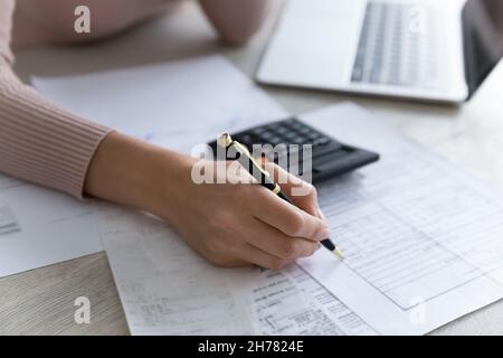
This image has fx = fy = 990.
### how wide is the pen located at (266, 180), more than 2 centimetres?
Nope

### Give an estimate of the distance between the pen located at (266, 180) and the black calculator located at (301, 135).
About 15.7 centimetres

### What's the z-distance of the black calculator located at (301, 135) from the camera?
About 96.1 centimetres

